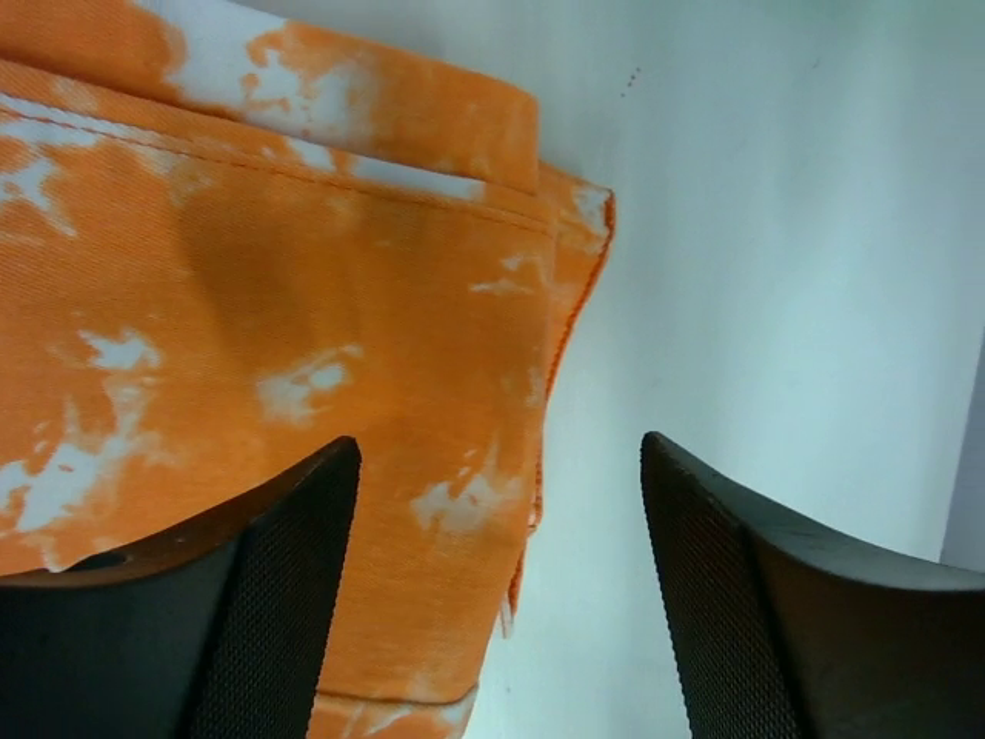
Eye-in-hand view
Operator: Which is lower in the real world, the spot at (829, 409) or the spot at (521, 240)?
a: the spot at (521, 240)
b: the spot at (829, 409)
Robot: b
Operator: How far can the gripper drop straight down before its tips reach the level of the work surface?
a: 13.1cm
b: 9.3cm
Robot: b
